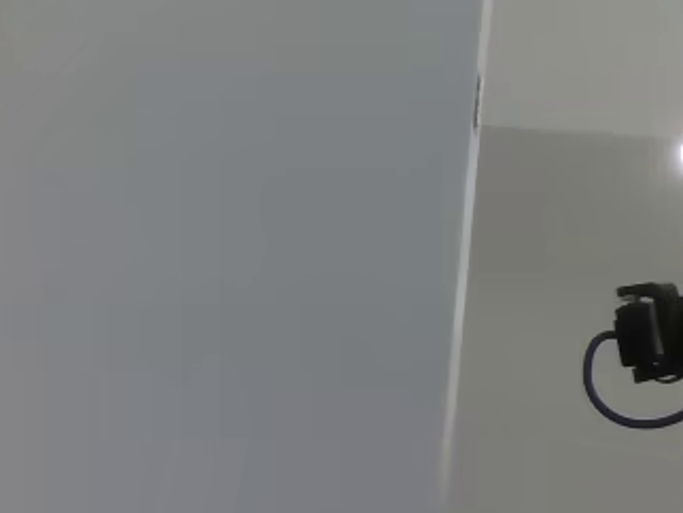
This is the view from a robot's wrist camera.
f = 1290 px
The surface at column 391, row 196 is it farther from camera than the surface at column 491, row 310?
No
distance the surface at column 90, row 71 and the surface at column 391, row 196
0.23 m
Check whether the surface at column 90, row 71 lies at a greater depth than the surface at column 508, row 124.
No
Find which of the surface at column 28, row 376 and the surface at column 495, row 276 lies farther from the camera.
The surface at column 495, row 276
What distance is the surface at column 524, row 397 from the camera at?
1.91 m
